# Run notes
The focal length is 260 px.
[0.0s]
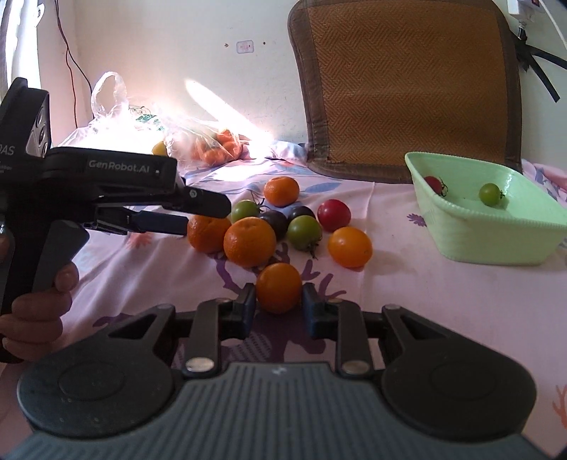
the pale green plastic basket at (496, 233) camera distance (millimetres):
145
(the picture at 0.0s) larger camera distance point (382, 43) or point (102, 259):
point (382, 43)
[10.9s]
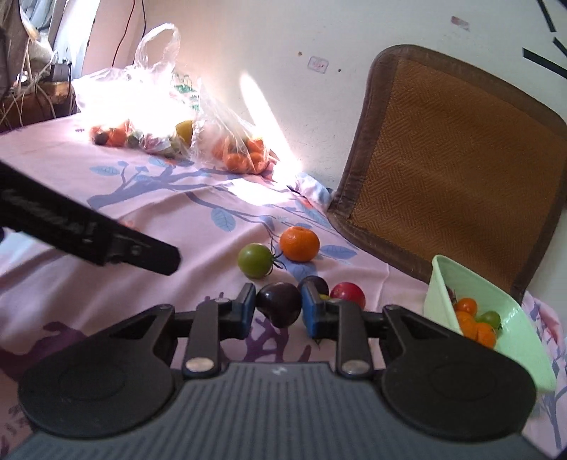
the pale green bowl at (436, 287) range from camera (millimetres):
212
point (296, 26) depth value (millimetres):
364
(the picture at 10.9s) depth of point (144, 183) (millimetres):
276
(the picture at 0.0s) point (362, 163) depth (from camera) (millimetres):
396
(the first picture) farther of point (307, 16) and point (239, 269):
point (307, 16)
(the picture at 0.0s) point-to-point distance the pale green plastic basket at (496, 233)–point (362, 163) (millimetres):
273
